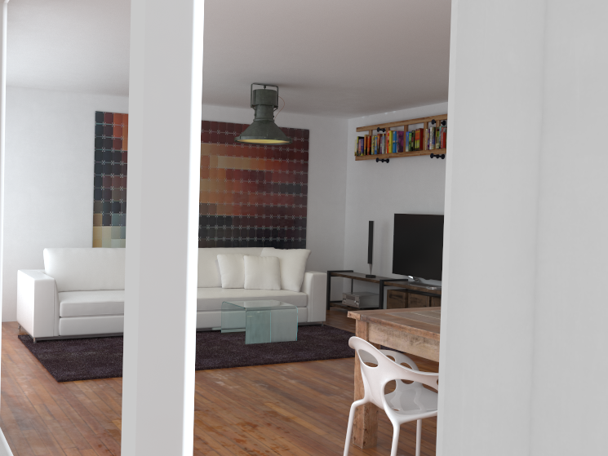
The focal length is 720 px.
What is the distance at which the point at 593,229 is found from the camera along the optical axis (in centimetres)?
56

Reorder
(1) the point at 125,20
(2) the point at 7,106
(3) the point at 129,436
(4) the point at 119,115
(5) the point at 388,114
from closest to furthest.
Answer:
(3) the point at 129,436 < (1) the point at 125,20 < (2) the point at 7,106 < (4) the point at 119,115 < (5) the point at 388,114

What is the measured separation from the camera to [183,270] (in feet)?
4.16

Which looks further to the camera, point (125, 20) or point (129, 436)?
point (125, 20)

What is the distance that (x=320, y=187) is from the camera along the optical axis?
9.50m

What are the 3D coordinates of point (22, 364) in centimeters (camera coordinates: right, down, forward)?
(-223, 108, 564)

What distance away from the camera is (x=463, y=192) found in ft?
1.84

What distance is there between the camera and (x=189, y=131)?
1.27 metres

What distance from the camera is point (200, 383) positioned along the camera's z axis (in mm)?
5232

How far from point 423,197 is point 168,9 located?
726 centimetres

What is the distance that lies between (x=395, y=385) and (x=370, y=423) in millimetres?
1493

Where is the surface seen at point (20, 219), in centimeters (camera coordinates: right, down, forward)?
(-304, -9, 763)

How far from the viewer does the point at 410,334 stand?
3.62m

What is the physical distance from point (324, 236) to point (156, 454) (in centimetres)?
832

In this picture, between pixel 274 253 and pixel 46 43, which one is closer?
pixel 46 43

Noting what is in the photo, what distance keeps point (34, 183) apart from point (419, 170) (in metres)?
4.29

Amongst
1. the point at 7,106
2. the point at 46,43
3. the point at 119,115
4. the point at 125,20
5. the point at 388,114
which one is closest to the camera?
the point at 125,20

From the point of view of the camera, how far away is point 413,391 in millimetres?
3617

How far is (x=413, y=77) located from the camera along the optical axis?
21.5 feet

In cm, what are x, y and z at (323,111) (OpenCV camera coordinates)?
(24, -144, 897)

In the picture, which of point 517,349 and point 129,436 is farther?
point 129,436

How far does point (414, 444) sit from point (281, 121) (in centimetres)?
580

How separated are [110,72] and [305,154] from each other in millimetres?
3319
